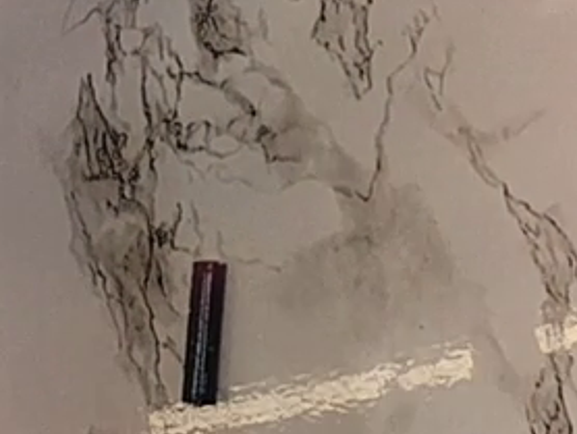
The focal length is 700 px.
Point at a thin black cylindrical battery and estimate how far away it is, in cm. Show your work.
Location: (206, 275)
Endpoints: (199, 404), (209, 263)
Size in the image = √((209 - 199)² + (404 - 263)²) = 141 px
Physical size ≈ 4.2 cm
Depth = focal length × physical size / size in the image = 700 × 4.2 / 141 = 20.9 cm
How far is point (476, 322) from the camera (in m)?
0.188
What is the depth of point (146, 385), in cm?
20.7
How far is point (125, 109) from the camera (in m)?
0.232
